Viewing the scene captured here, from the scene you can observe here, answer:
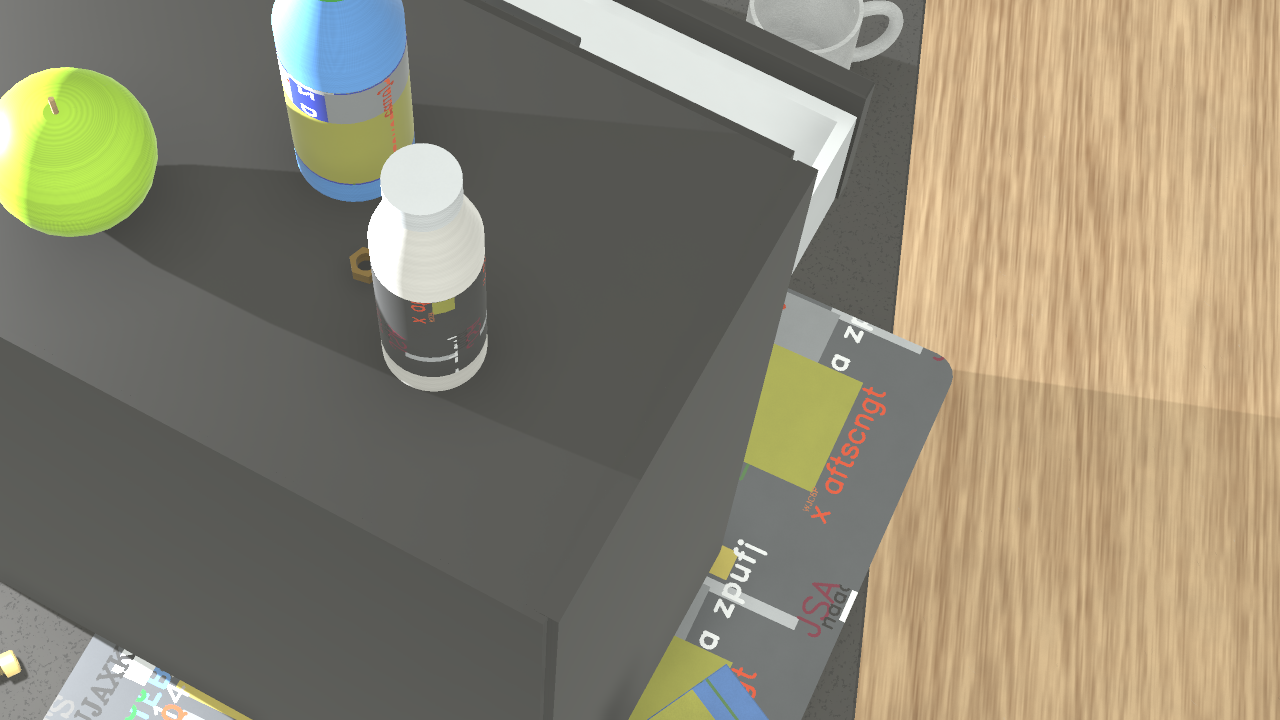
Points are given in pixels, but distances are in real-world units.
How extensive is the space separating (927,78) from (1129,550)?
0.562m

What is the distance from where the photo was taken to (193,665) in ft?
4.290

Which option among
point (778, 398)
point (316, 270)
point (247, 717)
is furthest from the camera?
point (778, 398)

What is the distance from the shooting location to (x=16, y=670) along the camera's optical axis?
135.8 cm

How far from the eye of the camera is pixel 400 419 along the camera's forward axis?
35.55 inches

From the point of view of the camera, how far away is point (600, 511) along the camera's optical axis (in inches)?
35.05

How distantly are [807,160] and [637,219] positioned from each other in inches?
10.96

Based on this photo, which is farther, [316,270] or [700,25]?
[700,25]

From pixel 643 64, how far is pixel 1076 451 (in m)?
1.084

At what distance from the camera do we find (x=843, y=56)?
58.81 inches

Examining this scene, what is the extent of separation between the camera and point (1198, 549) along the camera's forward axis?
2.128m

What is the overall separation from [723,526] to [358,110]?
55.0cm

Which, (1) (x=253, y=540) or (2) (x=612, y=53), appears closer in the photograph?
(1) (x=253, y=540)

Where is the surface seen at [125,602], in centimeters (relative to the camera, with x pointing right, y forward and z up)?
(-29.7, 124.9, -14.0)

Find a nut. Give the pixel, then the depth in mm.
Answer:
(355,263), 924 mm

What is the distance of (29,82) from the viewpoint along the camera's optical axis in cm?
89.2

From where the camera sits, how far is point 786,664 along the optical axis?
139.5cm

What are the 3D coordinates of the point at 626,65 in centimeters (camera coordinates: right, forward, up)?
(-0.8, 121.5, 16.5)
